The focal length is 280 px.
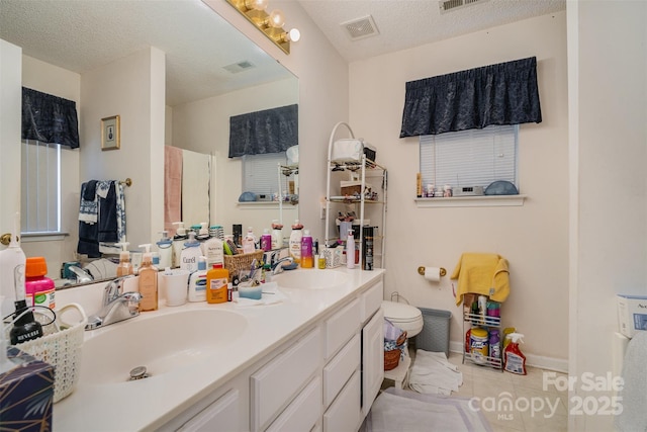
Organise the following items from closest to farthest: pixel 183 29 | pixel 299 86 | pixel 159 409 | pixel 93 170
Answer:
pixel 159 409
pixel 93 170
pixel 183 29
pixel 299 86

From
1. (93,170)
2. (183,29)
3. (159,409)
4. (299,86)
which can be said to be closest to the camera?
(159,409)

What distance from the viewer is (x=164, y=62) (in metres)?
1.11

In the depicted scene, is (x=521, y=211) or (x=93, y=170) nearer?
(x=93, y=170)

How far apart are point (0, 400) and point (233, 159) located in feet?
4.03

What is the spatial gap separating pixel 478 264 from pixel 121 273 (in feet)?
7.25

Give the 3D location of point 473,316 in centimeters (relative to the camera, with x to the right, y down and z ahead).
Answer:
(115, 76, 216)

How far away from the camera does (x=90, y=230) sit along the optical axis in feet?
2.97

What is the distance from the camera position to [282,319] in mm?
907

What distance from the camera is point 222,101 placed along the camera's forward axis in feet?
4.53

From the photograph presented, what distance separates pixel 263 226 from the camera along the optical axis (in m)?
1.63

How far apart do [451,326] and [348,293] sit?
1.59 metres

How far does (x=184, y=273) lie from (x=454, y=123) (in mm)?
2215

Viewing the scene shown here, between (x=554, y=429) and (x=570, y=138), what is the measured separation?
1.52 metres

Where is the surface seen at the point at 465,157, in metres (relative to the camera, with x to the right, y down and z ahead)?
(1.17, -0.48, 2.33)

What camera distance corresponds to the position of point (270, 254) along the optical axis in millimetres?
1560

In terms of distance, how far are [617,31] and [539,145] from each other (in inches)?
41.0

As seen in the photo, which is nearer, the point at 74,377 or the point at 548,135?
the point at 74,377

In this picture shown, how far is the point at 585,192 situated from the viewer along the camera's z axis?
119cm

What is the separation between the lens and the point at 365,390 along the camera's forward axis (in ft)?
4.64

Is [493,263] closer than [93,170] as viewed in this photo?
No

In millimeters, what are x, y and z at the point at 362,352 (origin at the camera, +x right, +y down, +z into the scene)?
(194, 680, 1412)

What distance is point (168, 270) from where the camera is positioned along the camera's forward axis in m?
1.04
